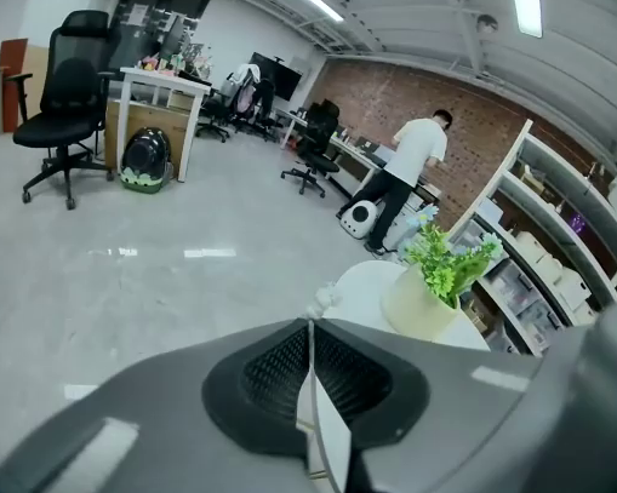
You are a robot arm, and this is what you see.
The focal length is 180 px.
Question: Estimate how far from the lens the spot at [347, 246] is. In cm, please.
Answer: 176.3 cm

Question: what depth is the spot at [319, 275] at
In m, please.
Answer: 1.258 m

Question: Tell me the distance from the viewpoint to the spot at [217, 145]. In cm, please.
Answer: 211.4 cm

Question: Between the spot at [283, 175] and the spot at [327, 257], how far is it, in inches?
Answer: 54.3 in

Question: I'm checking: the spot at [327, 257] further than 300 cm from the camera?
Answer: no

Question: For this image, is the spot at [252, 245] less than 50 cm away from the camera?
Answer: no

